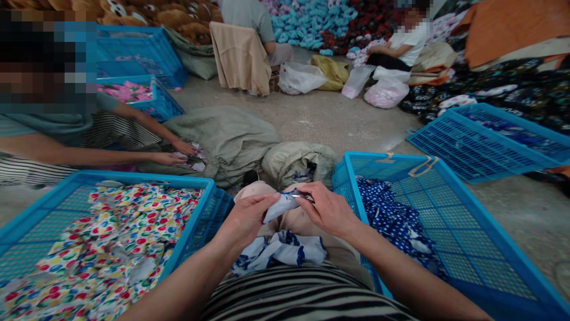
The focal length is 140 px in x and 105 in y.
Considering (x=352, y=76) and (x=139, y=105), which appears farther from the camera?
(x=352, y=76)

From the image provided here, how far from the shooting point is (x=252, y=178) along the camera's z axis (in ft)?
3.100

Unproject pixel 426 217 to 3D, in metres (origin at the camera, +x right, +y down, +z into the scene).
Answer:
(0.716, 0.379, 0.717)

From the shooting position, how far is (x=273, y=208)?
0.261 meters

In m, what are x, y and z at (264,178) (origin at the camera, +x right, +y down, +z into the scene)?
(-0.177, 0.148, 0.980)

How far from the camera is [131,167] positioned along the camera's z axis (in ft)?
2.954

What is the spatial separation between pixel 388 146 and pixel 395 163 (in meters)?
0.719

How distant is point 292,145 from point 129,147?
1009mm

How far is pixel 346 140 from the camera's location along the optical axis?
1.280 meters

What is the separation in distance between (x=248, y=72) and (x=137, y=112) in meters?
1.051

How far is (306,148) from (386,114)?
1524mm

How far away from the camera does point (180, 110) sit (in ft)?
3.676

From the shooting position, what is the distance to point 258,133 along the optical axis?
95.9 centimetres

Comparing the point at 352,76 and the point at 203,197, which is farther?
the point at 352,76

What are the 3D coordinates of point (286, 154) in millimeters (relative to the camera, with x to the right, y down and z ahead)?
(-17, -58, 794)

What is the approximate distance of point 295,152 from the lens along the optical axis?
2.577ft

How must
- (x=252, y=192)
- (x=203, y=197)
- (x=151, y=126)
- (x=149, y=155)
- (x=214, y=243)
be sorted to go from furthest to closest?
1. (x=151, y=126)
2. (x=149, y=155)
3. (x=203, y=197)
4. (x=252, y=192)
5. (x=214, y=243)

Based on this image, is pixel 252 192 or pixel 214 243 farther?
pixel 252 192

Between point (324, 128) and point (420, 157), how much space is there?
87.3 centimetres

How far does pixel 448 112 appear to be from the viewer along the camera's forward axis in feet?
3.442

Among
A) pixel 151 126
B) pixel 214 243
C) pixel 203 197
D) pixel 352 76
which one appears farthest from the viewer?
pixel 352 76

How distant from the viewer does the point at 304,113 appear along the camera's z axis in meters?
1.487

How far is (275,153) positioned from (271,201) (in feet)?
1.905
